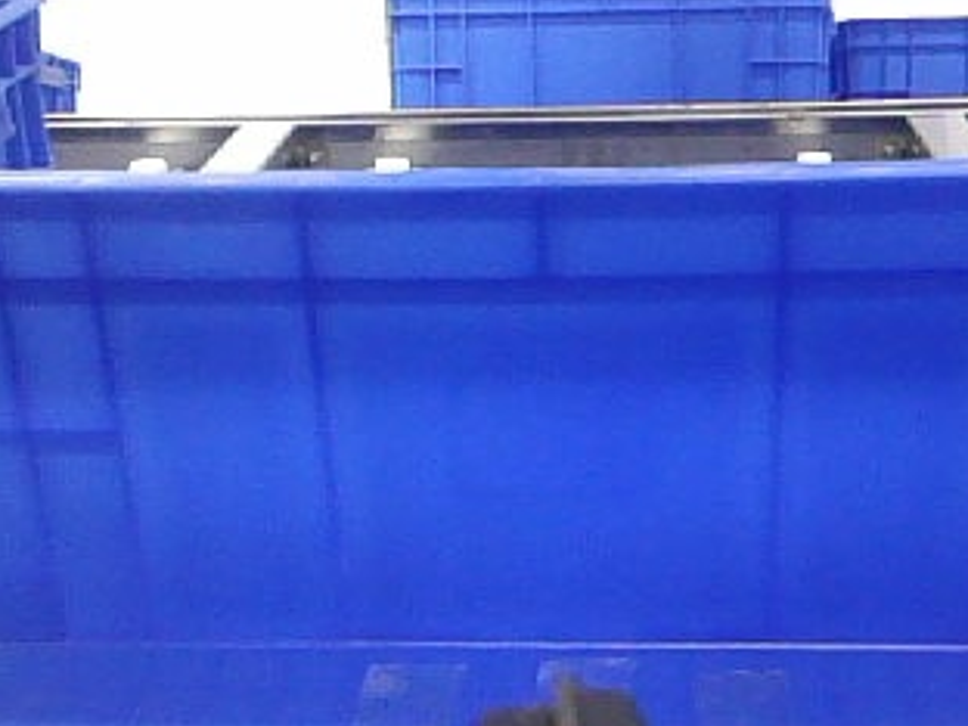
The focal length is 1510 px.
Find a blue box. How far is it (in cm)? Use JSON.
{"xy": [57, 556], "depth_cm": 48.0}
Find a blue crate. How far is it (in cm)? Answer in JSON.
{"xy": [699, 38], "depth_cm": 134.0}
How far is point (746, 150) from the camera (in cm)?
103.3
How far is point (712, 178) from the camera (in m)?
0.419
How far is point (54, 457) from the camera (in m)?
0.466
